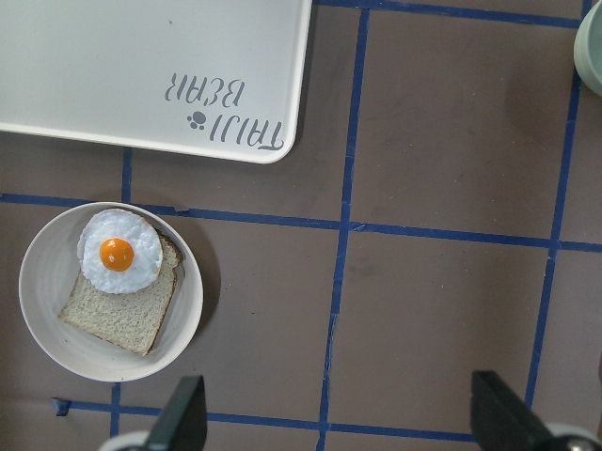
the bread at 126,319 offset from gripper (L/R) - 8.2 inches to the left.
axial distance tip to the bread at 126,319 - 12.4 inches.
